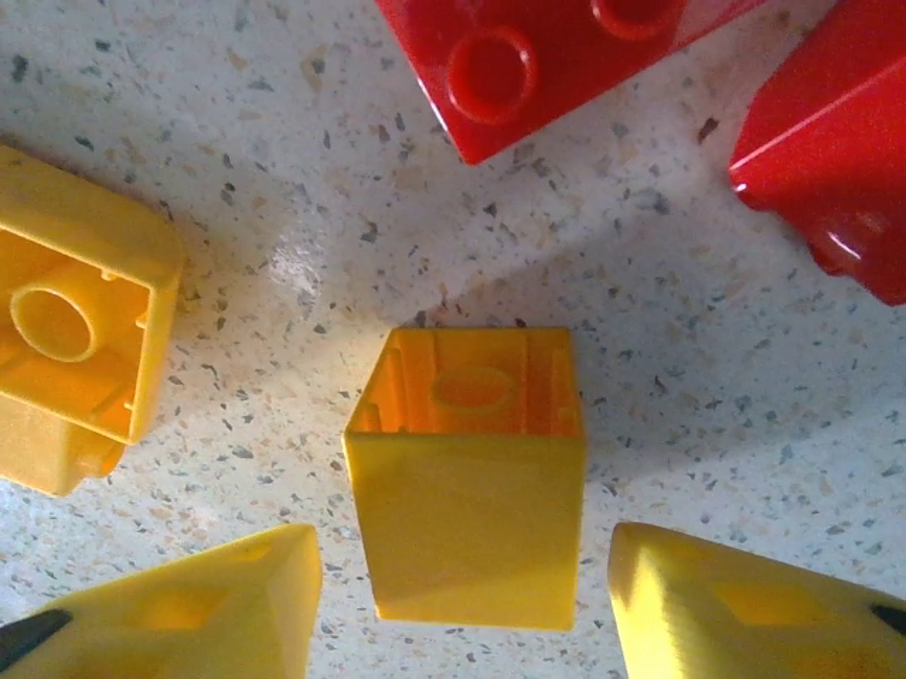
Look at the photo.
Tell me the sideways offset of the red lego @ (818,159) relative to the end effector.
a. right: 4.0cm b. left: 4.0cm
a.
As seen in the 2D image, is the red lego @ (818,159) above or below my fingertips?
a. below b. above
b.
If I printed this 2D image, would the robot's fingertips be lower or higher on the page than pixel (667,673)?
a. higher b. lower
a.
